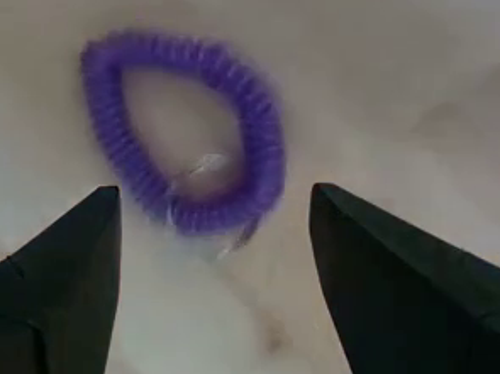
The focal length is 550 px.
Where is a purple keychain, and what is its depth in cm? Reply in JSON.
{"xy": [200, 61], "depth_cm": 12.3}
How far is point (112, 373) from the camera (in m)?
0.170
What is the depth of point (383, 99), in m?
0.119
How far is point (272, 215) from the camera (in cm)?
13.6
